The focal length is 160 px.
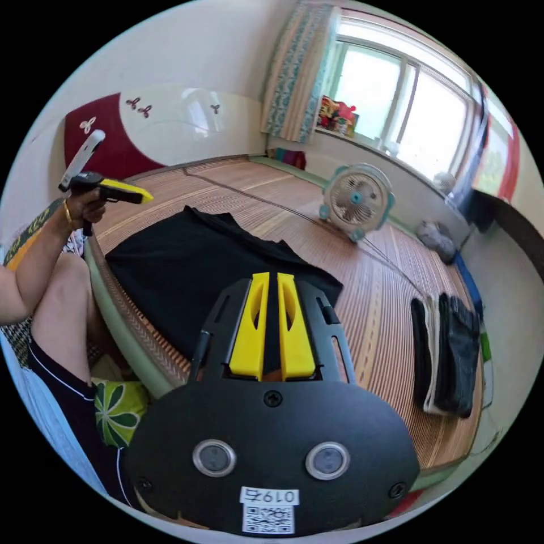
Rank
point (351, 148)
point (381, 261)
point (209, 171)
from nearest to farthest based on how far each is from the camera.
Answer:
point (381, 261) → point (209, 171) → point (351, 148)

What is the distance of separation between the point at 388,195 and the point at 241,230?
3.082 ft

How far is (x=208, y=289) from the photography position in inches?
20.95

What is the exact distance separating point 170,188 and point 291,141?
2.146 metres

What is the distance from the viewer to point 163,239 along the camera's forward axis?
0.631m

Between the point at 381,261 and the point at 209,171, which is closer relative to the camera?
the point at 381,261

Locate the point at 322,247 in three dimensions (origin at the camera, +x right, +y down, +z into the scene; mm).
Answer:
(266, -157, 856)

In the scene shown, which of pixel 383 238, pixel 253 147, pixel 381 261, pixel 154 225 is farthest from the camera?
pixel 253 147

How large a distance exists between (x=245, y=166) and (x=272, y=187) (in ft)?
2.822

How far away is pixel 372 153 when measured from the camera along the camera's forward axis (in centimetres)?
160.5

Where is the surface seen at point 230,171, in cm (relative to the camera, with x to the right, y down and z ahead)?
(-49.4, -117.6, 155.2)

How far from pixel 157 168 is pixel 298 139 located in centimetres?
195.3

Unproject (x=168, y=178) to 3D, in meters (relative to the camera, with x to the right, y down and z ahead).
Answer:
(-1.066, -0.969, 1.209)

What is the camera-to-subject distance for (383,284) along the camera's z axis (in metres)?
0.763

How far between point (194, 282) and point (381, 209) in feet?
3.695

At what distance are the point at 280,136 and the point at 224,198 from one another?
1.913m

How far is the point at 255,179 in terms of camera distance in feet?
4.786

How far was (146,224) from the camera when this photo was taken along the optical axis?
0.711 metres

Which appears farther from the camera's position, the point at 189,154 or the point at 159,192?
the point at 189,154

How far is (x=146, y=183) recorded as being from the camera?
1.098 m

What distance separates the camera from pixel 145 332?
0.407 metres

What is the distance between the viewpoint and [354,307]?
0.616 metres
